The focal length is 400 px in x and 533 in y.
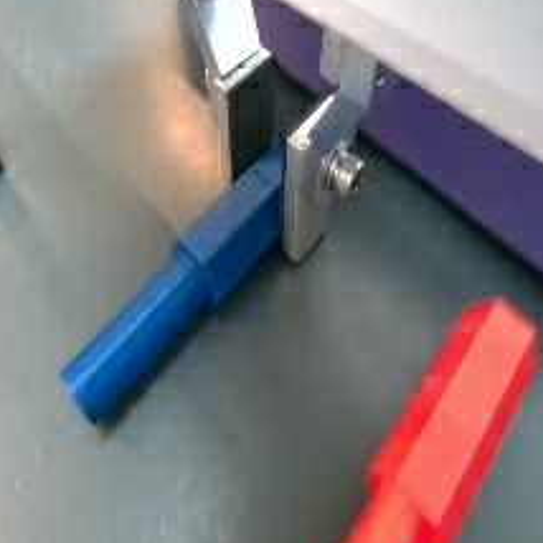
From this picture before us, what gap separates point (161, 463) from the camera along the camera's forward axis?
0.111m

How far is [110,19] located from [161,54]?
0.127 feet

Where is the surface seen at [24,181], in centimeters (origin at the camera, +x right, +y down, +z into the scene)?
(-10.0, -2.7, 15.5)

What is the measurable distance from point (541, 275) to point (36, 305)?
0.593ft

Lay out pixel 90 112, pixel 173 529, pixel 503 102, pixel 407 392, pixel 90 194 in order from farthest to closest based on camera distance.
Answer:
pixel 90 112 → pixel 90 194 → pixel 407 392 → pixel 173 529 → pixel 503 102

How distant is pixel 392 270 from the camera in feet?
0.480

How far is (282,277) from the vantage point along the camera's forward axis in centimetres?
14.2

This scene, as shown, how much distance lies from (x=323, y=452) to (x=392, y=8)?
0.284 feet

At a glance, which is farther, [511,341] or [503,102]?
[511,341]

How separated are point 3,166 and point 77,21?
0.273 ft

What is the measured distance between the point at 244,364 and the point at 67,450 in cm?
5.6

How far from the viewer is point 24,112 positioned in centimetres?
17.4

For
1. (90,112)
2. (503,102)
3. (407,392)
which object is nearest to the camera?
(503,102)

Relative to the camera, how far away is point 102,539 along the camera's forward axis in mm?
101

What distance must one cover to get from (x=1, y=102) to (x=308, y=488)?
0.182 m

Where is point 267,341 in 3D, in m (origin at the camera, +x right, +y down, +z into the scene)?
(-0.001, 0.017, 0.130)

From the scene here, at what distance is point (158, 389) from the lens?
120 millimetres

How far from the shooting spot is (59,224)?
14.7 centimetres

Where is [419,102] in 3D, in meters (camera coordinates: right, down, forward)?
(0.054, -0.046, 0.149)

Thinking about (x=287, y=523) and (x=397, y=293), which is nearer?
(x=287, y=523)

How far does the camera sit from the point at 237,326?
0.434 ft

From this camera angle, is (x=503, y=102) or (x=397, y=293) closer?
(x=503, y=102)

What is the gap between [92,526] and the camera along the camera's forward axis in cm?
10.2
